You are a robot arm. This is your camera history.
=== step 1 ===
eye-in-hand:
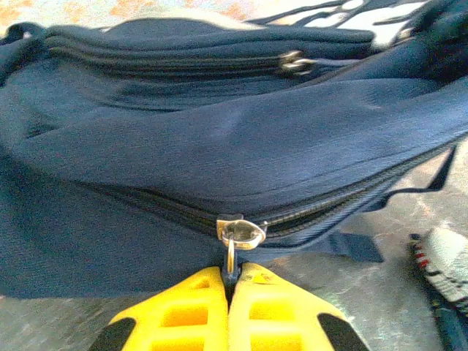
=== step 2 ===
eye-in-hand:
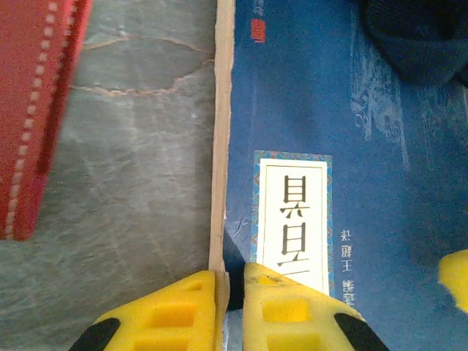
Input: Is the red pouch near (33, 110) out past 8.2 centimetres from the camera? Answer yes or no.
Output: no
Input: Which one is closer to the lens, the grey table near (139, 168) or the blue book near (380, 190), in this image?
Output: grey table
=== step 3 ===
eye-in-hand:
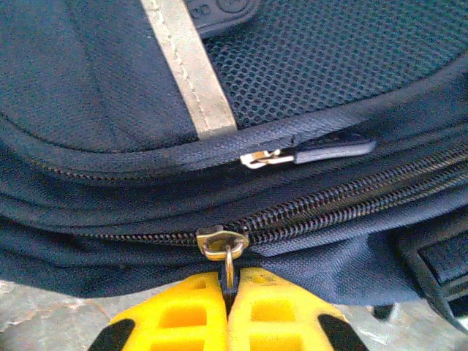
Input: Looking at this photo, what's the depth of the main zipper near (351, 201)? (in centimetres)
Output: 9.2
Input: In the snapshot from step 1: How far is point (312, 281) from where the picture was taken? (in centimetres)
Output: 21.4
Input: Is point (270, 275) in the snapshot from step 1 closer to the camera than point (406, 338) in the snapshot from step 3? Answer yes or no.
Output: yes
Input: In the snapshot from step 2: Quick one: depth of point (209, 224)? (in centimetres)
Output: 9.5
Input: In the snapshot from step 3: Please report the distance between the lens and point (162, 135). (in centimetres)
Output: 9.1
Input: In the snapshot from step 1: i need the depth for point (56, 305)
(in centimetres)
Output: 16.1
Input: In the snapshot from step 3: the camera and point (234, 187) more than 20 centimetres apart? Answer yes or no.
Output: no
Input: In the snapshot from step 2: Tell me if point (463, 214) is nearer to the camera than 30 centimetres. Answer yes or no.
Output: yes
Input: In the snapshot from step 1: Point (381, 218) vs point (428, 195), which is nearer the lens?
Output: point (381, 218)
